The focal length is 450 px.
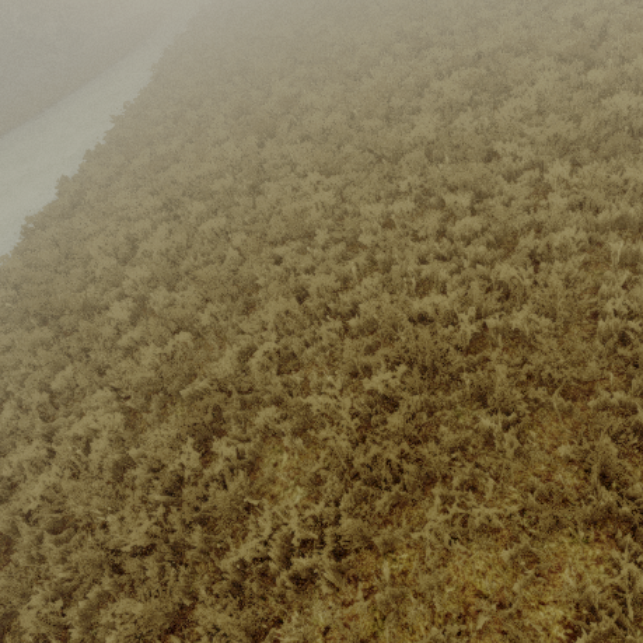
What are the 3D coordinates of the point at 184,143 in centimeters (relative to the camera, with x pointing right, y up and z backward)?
(-467, 618, -1526)

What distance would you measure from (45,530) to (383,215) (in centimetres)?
706

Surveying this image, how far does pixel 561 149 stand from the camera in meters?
7.67

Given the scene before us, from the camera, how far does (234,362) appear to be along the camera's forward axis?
705cm

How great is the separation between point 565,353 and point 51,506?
7.01 metres

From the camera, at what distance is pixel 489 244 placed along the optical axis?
704 cm

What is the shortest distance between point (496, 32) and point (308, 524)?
1415 centimetres

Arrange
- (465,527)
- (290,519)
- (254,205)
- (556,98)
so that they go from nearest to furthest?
1. (465,527)
2. (290,519)
3. (556,98)
4. (254,205)

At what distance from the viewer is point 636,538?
4007mm

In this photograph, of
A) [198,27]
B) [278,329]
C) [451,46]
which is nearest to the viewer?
[278,329]

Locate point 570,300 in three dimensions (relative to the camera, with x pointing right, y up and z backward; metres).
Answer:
(3.12, 0.28, -5.38)

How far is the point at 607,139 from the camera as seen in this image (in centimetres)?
752

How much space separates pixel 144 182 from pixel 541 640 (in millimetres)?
14314

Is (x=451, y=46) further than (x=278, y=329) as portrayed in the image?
Yes

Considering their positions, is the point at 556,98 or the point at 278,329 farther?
the point at 556,98

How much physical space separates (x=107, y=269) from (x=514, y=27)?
12.7m

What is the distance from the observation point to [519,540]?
433cm

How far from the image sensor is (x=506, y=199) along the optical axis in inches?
290

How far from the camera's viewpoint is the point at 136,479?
6367mm

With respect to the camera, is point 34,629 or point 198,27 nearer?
point 34,629

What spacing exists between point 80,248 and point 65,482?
797cm

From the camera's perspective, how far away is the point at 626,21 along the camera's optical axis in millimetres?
9224
